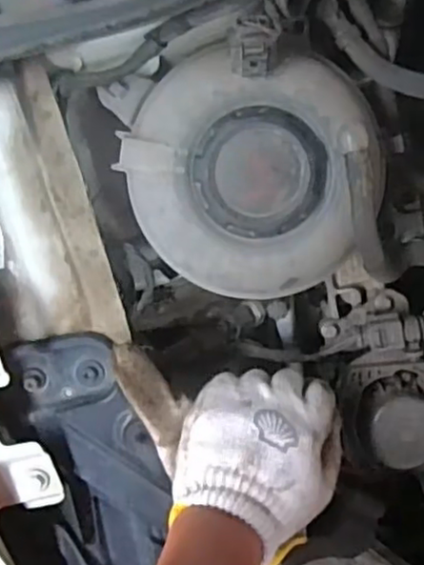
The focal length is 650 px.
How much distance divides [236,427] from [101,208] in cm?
19.1

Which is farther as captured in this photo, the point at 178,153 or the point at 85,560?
the point at 85,560

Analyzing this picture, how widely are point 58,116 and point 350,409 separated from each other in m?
0.319

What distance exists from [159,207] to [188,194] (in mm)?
22

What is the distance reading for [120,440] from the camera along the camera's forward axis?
1.601 feet

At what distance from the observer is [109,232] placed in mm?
500

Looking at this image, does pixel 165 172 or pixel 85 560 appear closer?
pixel 165 172

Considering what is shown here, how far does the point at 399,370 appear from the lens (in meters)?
0.521

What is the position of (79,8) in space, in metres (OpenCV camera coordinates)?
(-0.072, -0.150, 0.350)

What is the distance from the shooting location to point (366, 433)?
1.718 ft

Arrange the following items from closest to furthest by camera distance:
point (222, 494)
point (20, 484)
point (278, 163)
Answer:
point (278, 163) → point (222, 494) → point (20, 484)

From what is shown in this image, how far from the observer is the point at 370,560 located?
51.9cm

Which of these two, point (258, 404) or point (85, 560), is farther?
point (85, 560)

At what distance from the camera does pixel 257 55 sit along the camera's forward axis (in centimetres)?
37.8

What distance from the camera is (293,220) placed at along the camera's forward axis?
0.410 metres

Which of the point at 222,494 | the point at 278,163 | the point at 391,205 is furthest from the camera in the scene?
the point at 391,205

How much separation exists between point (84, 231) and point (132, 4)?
16.4 centimetres

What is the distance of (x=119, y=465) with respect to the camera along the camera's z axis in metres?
0.497

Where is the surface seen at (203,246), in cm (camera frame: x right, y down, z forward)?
(-0.5, -2.4, 42.1)

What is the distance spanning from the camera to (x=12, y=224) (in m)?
0.467

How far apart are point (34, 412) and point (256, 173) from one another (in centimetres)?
24.6

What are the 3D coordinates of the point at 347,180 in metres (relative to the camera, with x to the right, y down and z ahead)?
(0.085, -0.064, 0.399)

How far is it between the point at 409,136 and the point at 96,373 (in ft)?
1.072
